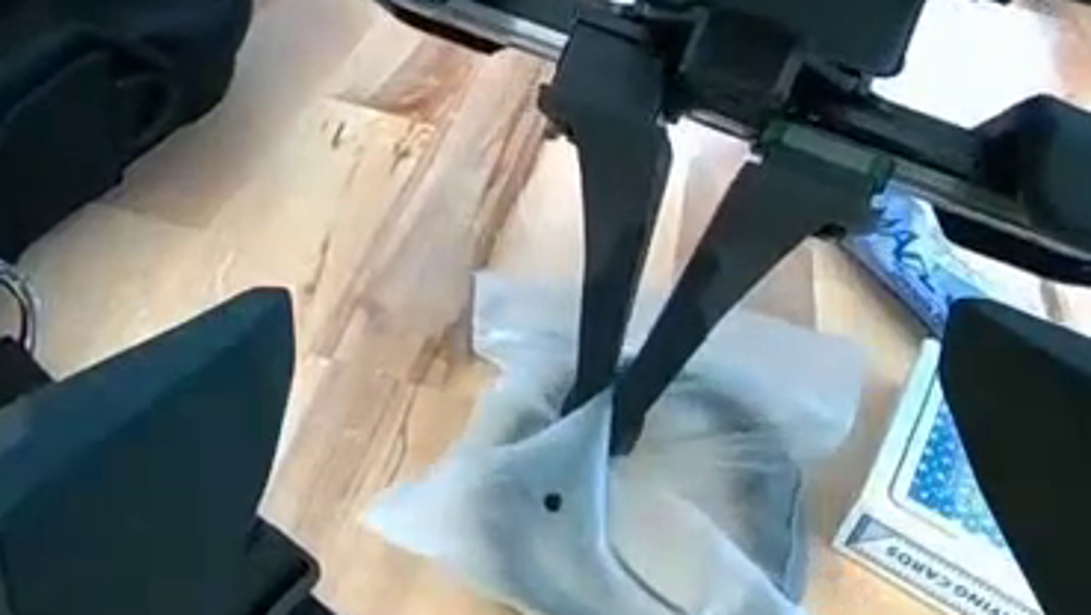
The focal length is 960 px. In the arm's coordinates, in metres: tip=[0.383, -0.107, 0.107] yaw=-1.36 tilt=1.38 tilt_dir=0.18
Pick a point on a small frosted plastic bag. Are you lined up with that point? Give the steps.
Small frosted plastic bag: pixel (637, 495)
Where the gripper would land if lowered straight down: below the image
Error right in the image ≈ 0.032 m
Error up in the image ≈ 0.068 m
Image right, in the arm's axes = (cos(yaw), sin(yaw)) = (cos(-1.36), sin(-1.36)) = (0.209, -0.978)
Image up, in the arm's axes = (-sin(yaw), cos(yaw)) = (0.978, 0.209)
Move = error right × image right + error up × image up = 0.032 × (0.209, -0.978) + 0.068 × (0.978, 0.209) = (0.073, -0.017) m
New position = tip + move = (0.383, -0.107) + (0.073, -0.017) = (0.456, -0.124) m
Length of the move = √(0.073² + (-0.017)²) = 0.075 m
Lined up (within 0.02 m)? 0.075 ≥ 0.02, so no
